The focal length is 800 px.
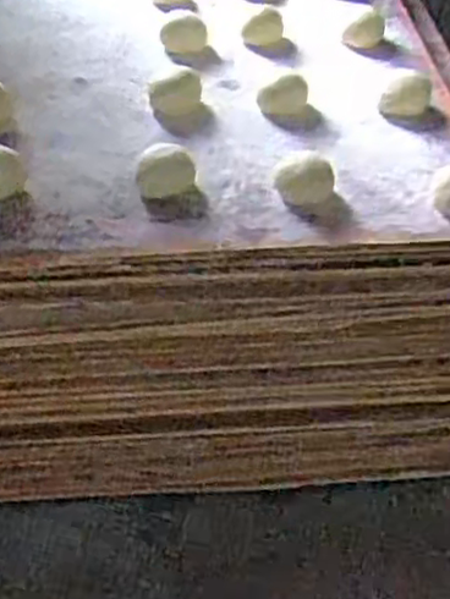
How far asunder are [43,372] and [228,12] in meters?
0.308

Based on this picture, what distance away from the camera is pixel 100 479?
0.546 meters

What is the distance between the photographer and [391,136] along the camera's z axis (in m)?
0.503

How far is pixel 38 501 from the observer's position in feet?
1.802

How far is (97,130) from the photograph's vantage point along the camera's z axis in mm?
503

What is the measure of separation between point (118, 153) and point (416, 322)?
205 millimetres

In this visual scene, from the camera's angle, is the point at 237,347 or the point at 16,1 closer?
the point at 237,347

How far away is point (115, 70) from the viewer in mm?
546

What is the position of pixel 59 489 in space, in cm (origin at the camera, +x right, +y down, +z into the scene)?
(-11.3, 13.0, 54.8)

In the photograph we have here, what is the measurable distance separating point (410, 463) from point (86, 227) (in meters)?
0.283

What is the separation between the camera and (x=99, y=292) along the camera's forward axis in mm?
438

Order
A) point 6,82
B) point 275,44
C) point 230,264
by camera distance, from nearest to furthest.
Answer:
point 230,264 < point 6,82 < point 275,44

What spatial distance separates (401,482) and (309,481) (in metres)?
0.063

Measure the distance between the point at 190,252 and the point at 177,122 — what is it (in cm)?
11.8

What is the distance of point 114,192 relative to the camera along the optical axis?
1.490 ft

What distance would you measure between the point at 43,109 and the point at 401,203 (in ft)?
0.770

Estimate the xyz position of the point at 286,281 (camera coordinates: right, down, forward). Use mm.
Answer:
(34, -10, 443)

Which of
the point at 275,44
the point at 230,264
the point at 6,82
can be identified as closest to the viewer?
the point at 230,264

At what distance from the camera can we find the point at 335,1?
62.5 centimetres

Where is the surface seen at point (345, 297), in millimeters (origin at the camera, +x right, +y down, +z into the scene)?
(67, -1, 457)

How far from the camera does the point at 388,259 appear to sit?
1.438ft

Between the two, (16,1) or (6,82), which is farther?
(16,1)

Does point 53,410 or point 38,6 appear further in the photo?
point 38,6
